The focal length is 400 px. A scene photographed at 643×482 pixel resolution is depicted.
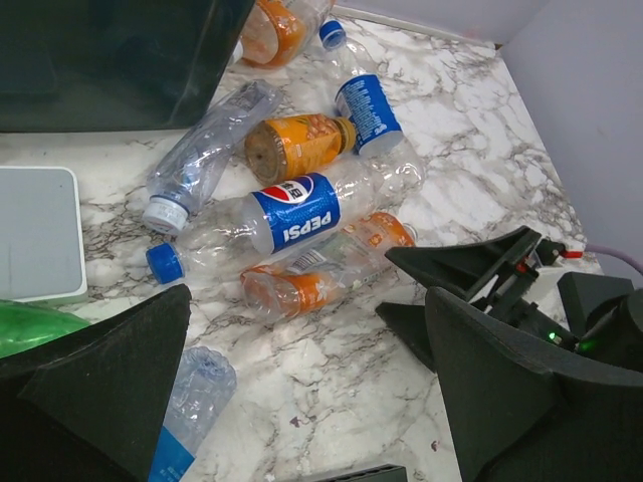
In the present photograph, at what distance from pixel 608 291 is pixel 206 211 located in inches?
23.29

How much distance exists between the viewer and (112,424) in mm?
95

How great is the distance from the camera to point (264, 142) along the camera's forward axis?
37.2cm

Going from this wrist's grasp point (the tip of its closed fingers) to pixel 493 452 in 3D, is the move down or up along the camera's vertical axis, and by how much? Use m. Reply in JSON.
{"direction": "down", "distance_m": 0.029}

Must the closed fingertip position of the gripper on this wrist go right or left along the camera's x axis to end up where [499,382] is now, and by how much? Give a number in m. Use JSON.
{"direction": "right", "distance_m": 0.046}

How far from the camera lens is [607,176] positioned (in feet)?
2.152

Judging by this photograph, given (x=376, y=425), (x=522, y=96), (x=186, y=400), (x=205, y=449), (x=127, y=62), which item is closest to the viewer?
(x=186, y=400)

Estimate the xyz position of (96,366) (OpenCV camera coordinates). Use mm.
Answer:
(-52, 27, 88)

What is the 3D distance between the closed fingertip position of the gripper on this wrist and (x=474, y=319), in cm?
6.4

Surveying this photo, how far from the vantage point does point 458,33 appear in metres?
0.709

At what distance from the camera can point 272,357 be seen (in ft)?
1.136

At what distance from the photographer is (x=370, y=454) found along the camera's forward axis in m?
0.356

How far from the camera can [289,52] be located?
438 millimetres

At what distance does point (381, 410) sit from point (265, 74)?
1.271 ft

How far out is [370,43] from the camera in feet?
1.880

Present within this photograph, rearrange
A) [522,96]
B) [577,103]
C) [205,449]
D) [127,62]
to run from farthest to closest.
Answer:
[522,96] > [577,103] > [205,449] > [127,62]

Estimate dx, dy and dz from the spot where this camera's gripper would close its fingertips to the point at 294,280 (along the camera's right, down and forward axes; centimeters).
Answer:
(-1.6, 0.8, 15.5)

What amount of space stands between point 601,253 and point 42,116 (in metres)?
0.787

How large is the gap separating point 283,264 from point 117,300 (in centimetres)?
13.7

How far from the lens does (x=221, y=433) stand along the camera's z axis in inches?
12.08

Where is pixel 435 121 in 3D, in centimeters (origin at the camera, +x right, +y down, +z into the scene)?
(16.3, -18.4, 57.9)

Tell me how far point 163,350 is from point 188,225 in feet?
0.714

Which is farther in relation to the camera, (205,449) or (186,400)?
(205,449)

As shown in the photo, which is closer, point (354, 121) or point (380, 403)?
point (380, 403)

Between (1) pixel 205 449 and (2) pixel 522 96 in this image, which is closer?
(1) pixel 205 449

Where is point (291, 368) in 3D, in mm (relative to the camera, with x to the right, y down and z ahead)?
(-29, 109, 351)
